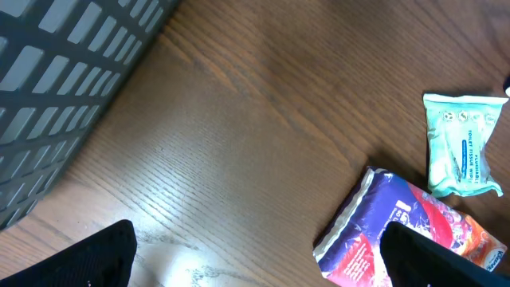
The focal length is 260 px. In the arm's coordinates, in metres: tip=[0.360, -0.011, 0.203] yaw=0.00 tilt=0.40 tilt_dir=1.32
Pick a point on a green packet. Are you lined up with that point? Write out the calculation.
Green packet: pixel (463, 115)
Spot straight below the gripper: (236, 160)
Error right in the picture ≈ 0.266 m
Error up in the picture ≈ 0.055 m
Picture right, in the arm's axes = (cos(yaw), sin(yaw)) = (cos(0.00), sin(0.00)) = (1.000, 0.000)
Picture up, in the arm's axes = (-sin(yaw), cos(yaw)) = (0.000, 1.000)
Move = error right · picture right + error up · picture up = 0.266 · (1.000, 0.000) + 0.055 · (0.000, 1.000) = (0.266, 0.055) m
Target = tip + move = (0.360, -0.011) + (0.266, 0.055) = (0.626, 0.044) m
Distance to move = √(0.266² + 0.055²) = 0.272 m
Lined up (within 0.02 m)? 0.272 ≥ 0.02, so no
